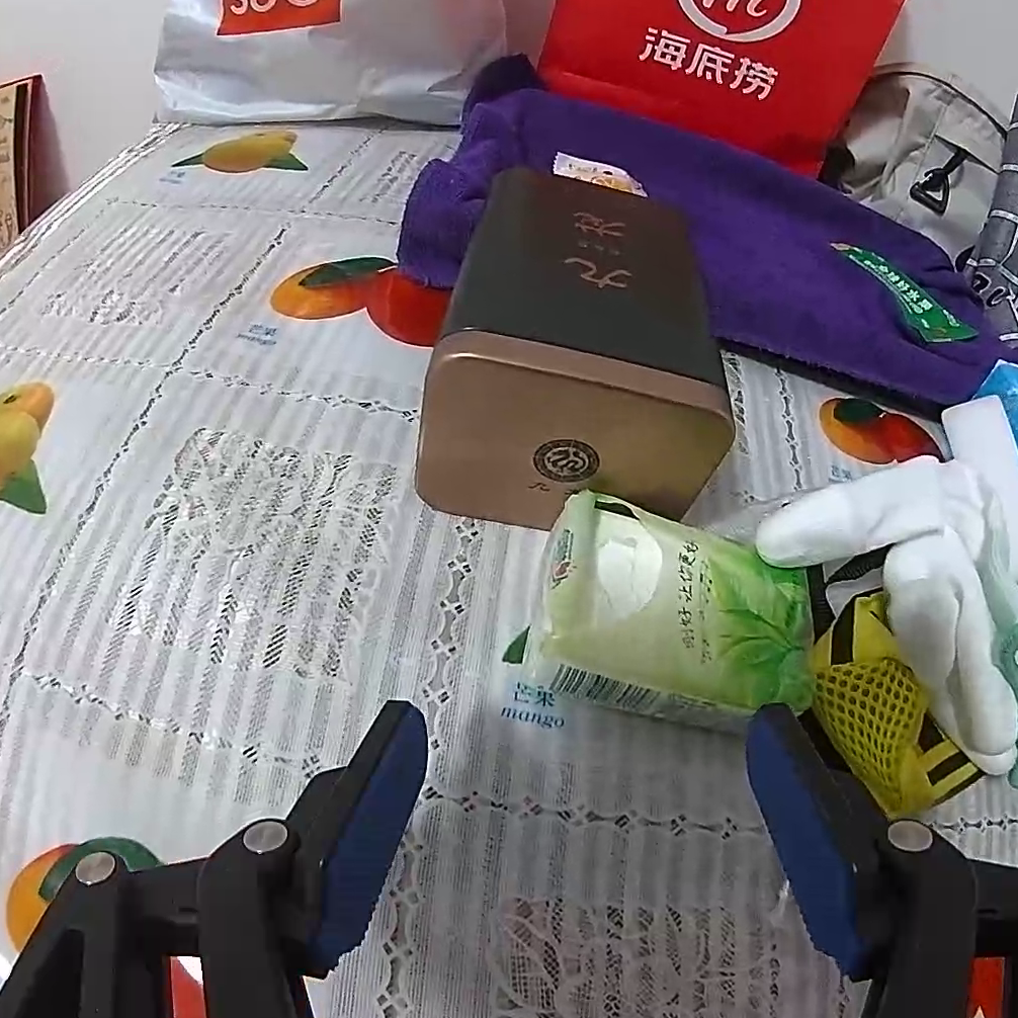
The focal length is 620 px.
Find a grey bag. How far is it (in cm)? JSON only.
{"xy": [926, 137], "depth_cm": 35.9}
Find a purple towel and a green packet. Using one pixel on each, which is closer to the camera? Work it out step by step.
Purple towel: pixel (847, 333), depth: about 25.6 cm
Green packet: pixel (667, 620), depth: about 15.4 cm
Compare the depths: 15.4 < 25.6
Closer: green packet
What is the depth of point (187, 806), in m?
0.119
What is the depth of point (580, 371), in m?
0.144
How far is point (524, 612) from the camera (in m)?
0.175
